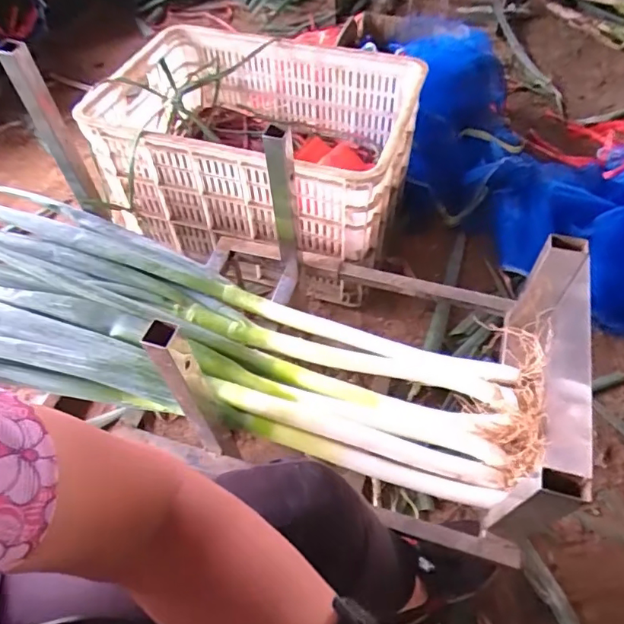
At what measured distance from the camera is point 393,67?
2.875 feet

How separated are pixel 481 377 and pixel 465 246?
44.1 centimetres

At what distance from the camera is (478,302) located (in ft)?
2.350

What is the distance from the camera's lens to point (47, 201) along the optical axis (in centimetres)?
84.4

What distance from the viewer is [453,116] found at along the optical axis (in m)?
1.166

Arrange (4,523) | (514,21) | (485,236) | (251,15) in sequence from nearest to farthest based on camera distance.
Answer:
(4,523), (485,236), (514,21), (251,15)

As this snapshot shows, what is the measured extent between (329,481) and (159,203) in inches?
28.00

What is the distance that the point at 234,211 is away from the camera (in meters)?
0.869

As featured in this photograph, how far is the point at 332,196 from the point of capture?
0.764 meters

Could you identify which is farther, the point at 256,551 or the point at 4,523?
the point at 256,551

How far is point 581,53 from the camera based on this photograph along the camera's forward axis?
1401 mm

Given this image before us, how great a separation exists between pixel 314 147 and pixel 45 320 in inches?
23.32

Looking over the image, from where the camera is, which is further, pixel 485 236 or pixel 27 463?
pixel 485 236

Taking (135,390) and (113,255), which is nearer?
(135,390)

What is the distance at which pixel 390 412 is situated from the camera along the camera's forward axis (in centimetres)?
60.2

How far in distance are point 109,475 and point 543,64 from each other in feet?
4.946

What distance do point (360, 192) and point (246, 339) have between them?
0.877 ft

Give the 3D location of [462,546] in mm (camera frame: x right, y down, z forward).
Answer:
(160, 250, 551)

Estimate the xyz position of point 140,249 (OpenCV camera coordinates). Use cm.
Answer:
(-24.3, -8.9, 73.0)

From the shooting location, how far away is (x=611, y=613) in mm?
652

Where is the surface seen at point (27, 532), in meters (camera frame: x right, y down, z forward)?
(-0.121, 0.094, 0.219)

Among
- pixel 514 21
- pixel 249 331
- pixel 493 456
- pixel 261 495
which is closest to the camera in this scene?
pixel 261 495

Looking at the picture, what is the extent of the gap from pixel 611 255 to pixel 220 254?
71.3 centimetres
